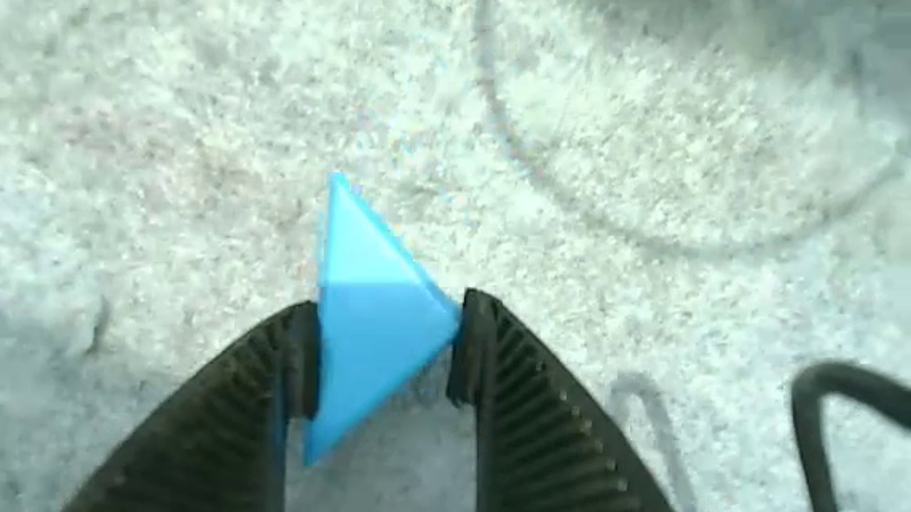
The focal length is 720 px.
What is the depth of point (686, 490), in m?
0.15
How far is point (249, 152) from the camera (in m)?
0.14
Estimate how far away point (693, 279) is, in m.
0.14
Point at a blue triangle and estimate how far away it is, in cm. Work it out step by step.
Location: (366, 307)
Endpoints: (318, 318), (456, 329)
Apparent size = √((456 - 318)² + (329 - 318)²) = 138 px
Real size ≈ 2.4 cm
Distance from the camera = focal length × real size / apparent size = 720 × 2.4 / 138 = 12.5 cm
